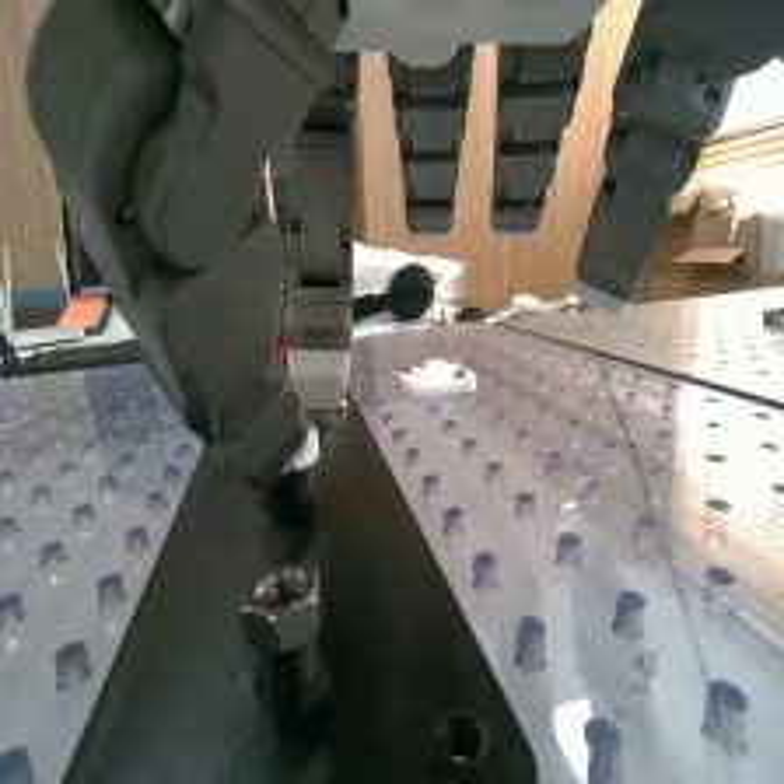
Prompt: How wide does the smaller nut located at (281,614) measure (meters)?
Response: 0.013 metres

